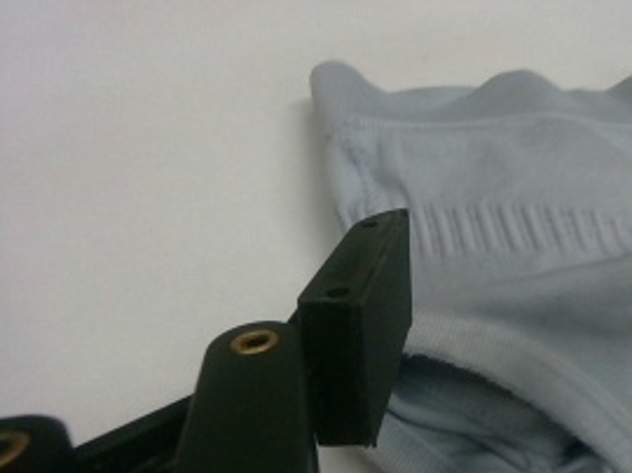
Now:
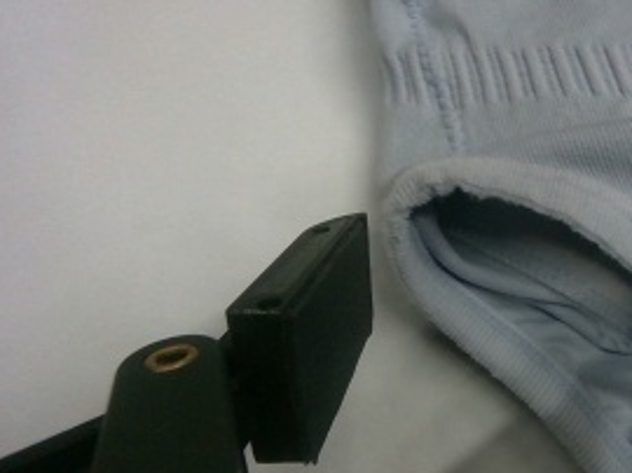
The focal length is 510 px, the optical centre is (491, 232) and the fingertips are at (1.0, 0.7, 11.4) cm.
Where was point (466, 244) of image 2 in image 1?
[405, 383]
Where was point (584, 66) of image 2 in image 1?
[503, 224]
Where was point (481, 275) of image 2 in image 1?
[417, 413]
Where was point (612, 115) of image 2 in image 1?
[527, 270]
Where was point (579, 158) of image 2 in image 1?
[496, 312]
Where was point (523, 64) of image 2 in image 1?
[453, 221]
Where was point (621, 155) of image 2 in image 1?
[533, 308]
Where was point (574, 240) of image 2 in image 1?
[492, 386]
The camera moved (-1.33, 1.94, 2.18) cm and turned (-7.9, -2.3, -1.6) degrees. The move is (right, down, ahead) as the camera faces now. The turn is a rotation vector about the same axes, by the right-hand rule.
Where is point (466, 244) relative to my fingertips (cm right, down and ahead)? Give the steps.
In image 1: (405, 383)
Lens distortion: small
With the camera's turn undone = (405, 383) rotated by (7.9, 2.3, 1.6) degrees = (425, 306)
Shift in y = 306 - 244 = 62 px
Pixels from centre = 306 - 232 = 74 px
Depth = (focal length * move down - pixels from centre * move ahead) / shift = (510 * 1.94 - 74 * 2.18) / 62 = (989.4 - 161.32) / 62 = 828.08 / 62 = 13.4 cm
Right of the camera = (x - centre x) * depth / focal length = (466 - 491) * 13.4 / 510 = -0.7 cm
Down from the camera = (y - centre y) * depth / focal length = (244 - 232) * 13.4 / 510 = 0.3 cm
From the fingertips = (right, down, depth) - fingertips = (-0.7, 0.3, 13.4) - (1.0, 0.7, 11.4) = (-1.7, -0.4, 2.0) cm
If I closed now, would that point be between the fingertips? no
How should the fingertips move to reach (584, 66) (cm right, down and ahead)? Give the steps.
In image 1: (503, 224)
Lens distortion: small
With the camera's turn undone = (503, 224) rotated by (7.9, 2.3, 1.6) degrees = (525, 154)
Shift in y = 154 - 66 = 88 px
Pixels from centre = 154 - 232 = -78 px
Depth = (focal length * move down - pixels from centre * move ahead) / shift = (510 * 1.94 - (-78) * 2.18) / 88 = (989.4 - (-170.04)) / 88 = 1159.44 / 88 = 13.2 cm
Right of the camera = (x - centre x) * depth / focal length = (584 - 491) * 13.2 / 510 = 2.4 cm
Down from the camera = (y - centre y) * depth / focal length = (66 - 232) * 13.2 / 510 = -4.3 cm
From the fingertips = (right, down, depth) - fingertips = (2.4, -4.3, 13.2) - (1.0, 0.7, 11.4) = (1.4, -5.0, 1.8) cm
If I closed now, would that point be between the fingertips? no
